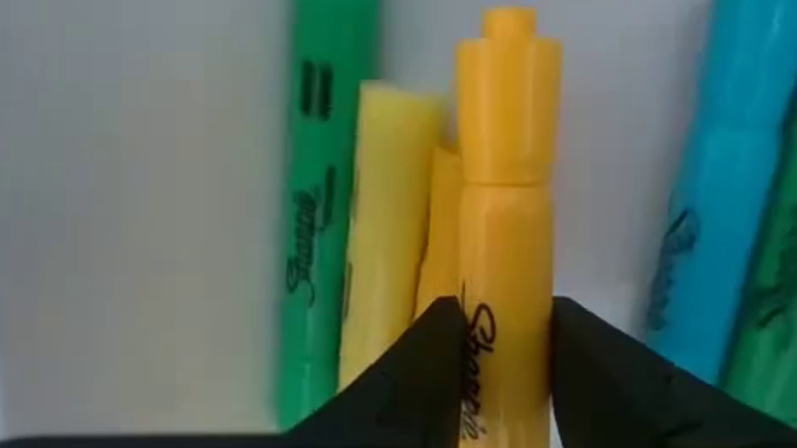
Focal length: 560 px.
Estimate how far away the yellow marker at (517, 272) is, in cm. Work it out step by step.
True size ~ 1.5 cm
Edges: (461, 272), (551, 272)
Size in the image = 551 - 461 = 90 px
Distance = focal length * true size / size in the image = 560 * 1.5 / 90 = 9.3 cm
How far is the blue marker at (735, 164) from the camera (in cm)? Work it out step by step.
True size ~ 1.6 cm
Edges: (686, 150), (772, 175)
Size in the image = sqrt((772 - 686)**2 + (175 - 150)**2) = 90 px
Distance = focal length * true size / size in the image = 560 * 1.6 / 90 = 10.0 cm
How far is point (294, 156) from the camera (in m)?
0.132
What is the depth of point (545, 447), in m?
0.099
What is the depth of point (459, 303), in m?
0.101
